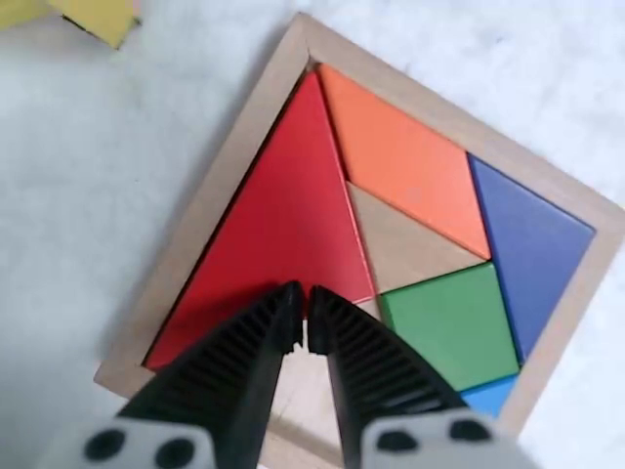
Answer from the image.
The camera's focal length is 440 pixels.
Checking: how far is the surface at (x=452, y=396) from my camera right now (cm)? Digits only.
8.4

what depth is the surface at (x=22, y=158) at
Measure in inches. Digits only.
5.1

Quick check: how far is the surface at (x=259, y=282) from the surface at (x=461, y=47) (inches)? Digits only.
3.7

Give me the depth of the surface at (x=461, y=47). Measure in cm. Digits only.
13.7

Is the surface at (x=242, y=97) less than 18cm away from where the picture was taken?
yes

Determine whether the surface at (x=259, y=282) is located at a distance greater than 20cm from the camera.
no

